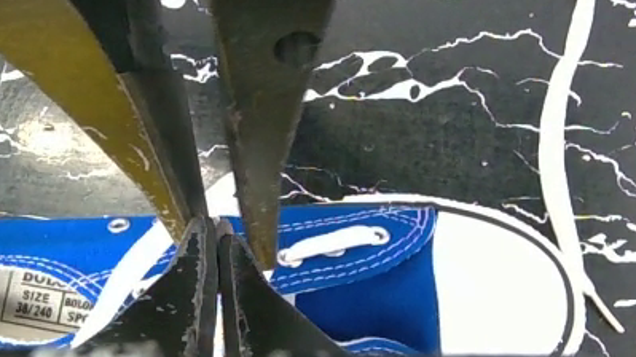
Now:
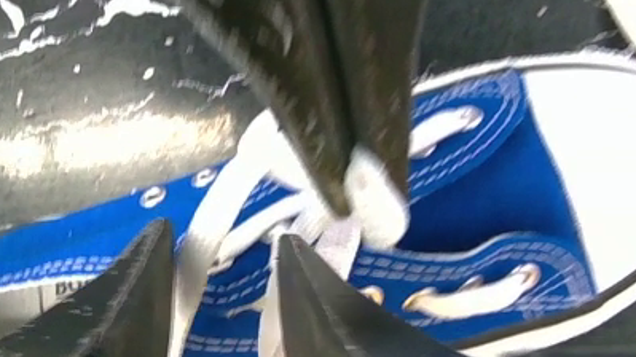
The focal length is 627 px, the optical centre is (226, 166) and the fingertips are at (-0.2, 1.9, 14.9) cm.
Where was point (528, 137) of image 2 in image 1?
[421, 265]
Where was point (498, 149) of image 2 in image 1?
[393, 267]
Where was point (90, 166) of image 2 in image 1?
[84, 183]
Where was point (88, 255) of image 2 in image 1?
[51, 258]
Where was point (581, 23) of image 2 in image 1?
[513, 182]
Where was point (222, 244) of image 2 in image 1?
[137, 285]
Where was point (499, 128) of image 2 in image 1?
[399, 251]
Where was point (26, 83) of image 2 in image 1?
[52, 102]
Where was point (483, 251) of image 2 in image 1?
[355, 344]
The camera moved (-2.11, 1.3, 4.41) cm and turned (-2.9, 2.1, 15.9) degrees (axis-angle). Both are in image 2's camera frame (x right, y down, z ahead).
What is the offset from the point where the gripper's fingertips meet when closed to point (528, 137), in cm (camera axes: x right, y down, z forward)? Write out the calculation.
In image 1: (421, 265)
Lens distortion: small
Corrected for the turn = (421, 265) rotated by (2.9, -2.1, -15.9) degrees = (410, 179)
Disparity in x = 410 - 528 = -118 px
Pixels from centre = 410 - 226 = 184 px
Depth = (focal length * move right - pixels from centre * move ahead) / disparity = (627 * (-2.11) - 184 * 4.41) / (-118) = (-1322.97 - 811.44) / (-118) = -2134.41 / (-118) = 18.1 cm
Right of the camera = (x - centre x) * depth / focal length = (528 - 226) * 18.1 / 627 = 8.7 cm
Down from the camera = (y - centre y) * depth / focal length = (137 - 166) * 18.1 / 627 = -0.8 cm
Offset = (right, down, depth) - fingertips = (8.7, -0.8, 18.1) - (-0.2, 1.9, 14.9) = (8.9, -2.7, 3.2) cm
Between the fingers? no
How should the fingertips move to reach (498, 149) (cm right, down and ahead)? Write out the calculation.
In image 1: (393, 267)
Lens distortion: small
Corrected for the turn = (393, 267) rotated by (2.9, -2.1, -15.9) degrees = (385, 189)
Disparity in x = 385 - 498 = -113 px
Pixels from centre = 385 - 226 = 159 px
Depth = (focal length * move right - pixels from centre * move ahead) / disparity = (627 * (-2.11) - 159 * 4.41) / (-113) = (-1322.97 - 701.19) / (-113) = -2024.16 / (-113) = 17.9 cm
Right of the camera = (x - centre x) * depth / focal length = (498 - 226) * 17.9 / 627 = 7.8 cm
Down from the camera = (y - centre y) * depth / focal length = (149 - 166) * 17.9 / 627 = -0.5 cm
Offset = (right, down, depth) - fingertips = (7.8, -0.5, 17.9) - (-0.2, 1.9, 14.9) = (8.0, -2.4, 3.0) cm
Between the fingers? no
